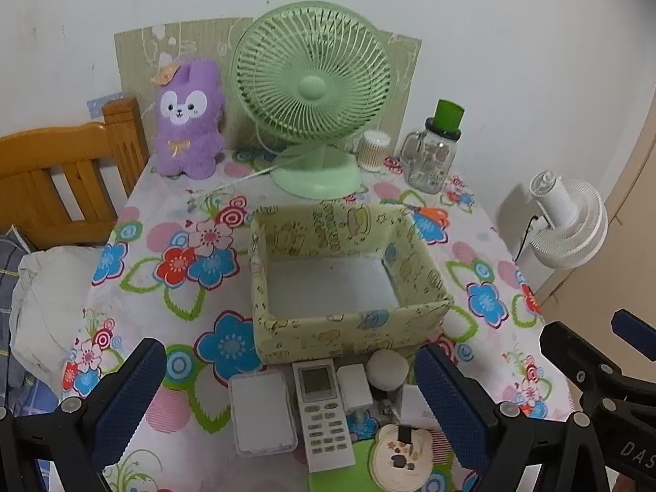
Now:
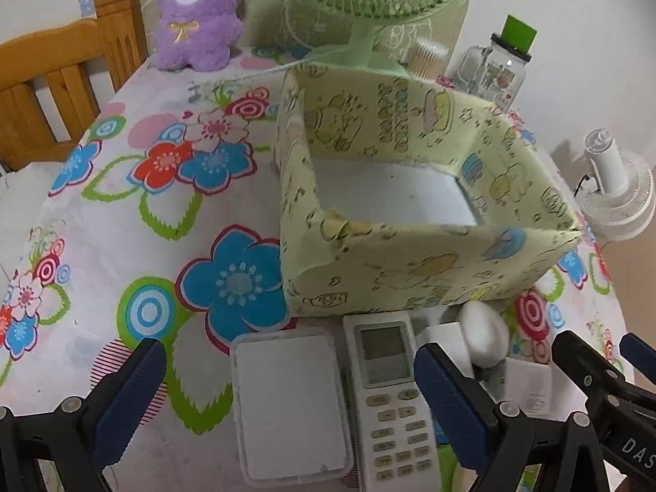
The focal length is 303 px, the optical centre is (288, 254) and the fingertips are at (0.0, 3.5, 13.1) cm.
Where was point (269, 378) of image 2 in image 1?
[250, 397]
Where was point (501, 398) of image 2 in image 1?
[399, 410]
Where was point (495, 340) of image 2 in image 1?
[395, 374]
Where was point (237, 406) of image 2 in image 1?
[233, 416]
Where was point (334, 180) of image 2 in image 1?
[289, 276]
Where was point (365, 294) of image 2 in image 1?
[299, 351]
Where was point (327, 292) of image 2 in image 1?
[277, 351]
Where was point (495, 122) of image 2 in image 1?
[403, 221]
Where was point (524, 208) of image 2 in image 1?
[419, 283]
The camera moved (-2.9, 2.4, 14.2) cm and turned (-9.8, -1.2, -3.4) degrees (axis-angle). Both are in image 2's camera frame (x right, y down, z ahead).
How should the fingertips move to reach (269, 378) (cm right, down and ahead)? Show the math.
Match in image 1: (250, 397)
Lens distortion: too large to triangulate
Depth ≈ 14.9 cm
Right of the camera ≈ -1.0 cm
Down from the camera ≈ 6.5 cm
From the fingertips = (right, down, depth) − fingertips = (-1.0, 6.5, 14.9) − (0.0, 3.5, 13.1) = (-1.0, 3.0, 1.8) cm
Between the fingers? no
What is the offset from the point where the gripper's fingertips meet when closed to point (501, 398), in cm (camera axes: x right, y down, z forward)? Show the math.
Match in image 1: (399, 410)
Lens distortion: too large to triangulate
Depth ≈ 14.9 cm
Right of the camera ≈ 14.3 cm
Down from the camera ≈ 9.6 cm
From the fingertips = (right, down, depth) − fingertips = (14.3, 9.6, 14.9) − (0.0, 3.5, 13.1) = (14.3, 6.1, 1.8) cm
Between the fingers? no
